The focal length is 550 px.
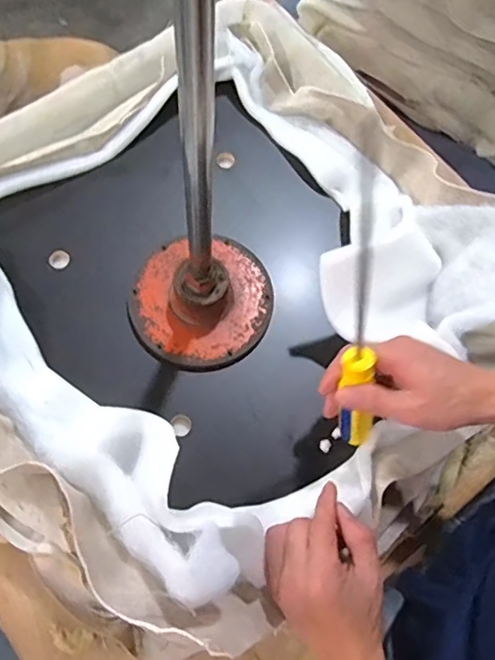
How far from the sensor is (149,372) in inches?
21.10

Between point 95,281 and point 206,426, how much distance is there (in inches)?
7.54

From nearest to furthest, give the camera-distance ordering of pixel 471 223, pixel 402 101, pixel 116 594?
pixel 116 594
pixel 471 223
pixel 402 101

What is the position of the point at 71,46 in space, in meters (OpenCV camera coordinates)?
(-0.621, -0.993, 1.943)

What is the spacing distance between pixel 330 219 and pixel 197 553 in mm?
397

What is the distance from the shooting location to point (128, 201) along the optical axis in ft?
1.956

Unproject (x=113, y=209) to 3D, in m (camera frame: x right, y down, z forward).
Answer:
(-0.146, -0.131, 0.597)

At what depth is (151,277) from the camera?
567 millimetres

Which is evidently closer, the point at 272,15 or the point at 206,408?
the point at 206,408

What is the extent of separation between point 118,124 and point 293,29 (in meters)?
0.262

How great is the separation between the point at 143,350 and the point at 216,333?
0.075 metres

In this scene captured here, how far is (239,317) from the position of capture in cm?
55.6

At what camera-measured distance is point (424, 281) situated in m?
0.555

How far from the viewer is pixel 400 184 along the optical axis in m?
0.614

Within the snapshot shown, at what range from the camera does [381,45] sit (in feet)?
3.311

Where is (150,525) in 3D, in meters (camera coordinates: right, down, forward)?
(-0.066, 0.133, 0.366)

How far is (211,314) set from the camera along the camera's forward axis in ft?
1.815

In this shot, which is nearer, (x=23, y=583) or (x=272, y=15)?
(x=23, y=583)

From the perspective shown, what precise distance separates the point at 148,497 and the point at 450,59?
91.8cm

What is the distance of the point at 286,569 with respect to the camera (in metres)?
0.416

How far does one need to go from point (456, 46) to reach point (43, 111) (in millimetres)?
705

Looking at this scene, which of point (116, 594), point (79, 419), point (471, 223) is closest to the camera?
point (116, 594)

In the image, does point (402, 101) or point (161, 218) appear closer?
point (161, 218)
